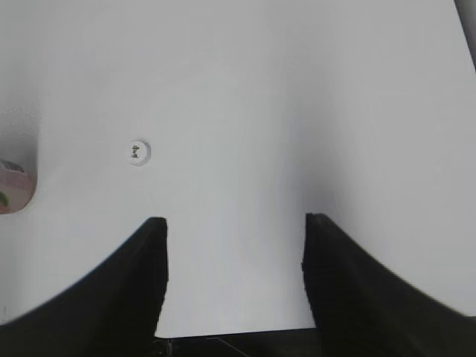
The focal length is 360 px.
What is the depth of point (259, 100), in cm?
43.1
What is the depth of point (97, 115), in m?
0.450
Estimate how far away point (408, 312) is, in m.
0.068
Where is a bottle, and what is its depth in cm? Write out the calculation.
Position in the image: (17, 186)
Edge pixels: (17, 165), (17, 210)
Apparent span = 210 - 165 = 45 px
Real span ≈ 5.3 cm
Distance = focal length × real span / apparent span = 360 × 5.3 / 45 = 42.4 cm
